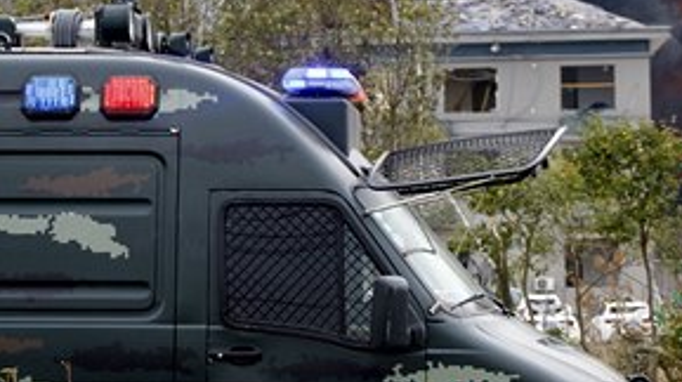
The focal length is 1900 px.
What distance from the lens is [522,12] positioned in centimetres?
5479

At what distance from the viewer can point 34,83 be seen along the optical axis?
889 centimetres

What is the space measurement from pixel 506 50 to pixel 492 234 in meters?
32.1

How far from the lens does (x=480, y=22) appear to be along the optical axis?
177 feet

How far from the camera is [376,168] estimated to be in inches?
369

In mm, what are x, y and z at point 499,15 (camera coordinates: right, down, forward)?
(4575, -5087, 54977)

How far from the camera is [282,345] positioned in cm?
865

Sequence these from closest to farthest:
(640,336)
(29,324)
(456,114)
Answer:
(29,324)
(640,336)
(456,114)

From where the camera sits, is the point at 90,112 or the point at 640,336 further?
the point at 640,336

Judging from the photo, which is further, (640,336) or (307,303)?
(640,336)

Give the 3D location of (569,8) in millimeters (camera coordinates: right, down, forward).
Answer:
(6717, -5368, 55774)

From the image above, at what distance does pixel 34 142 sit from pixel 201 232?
895 mm

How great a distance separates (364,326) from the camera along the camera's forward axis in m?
8.64

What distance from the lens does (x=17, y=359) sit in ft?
28.2

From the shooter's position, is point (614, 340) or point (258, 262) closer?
point (258, 262)

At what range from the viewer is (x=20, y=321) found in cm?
866

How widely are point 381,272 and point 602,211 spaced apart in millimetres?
12607

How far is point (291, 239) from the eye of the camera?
8.77m

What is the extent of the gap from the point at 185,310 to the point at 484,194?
499 inches

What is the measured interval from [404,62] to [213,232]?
2119cm

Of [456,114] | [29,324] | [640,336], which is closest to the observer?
[29,324]

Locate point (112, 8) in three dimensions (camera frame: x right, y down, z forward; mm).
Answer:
(-1162, -928, 9626)

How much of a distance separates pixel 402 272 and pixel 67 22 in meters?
2.48
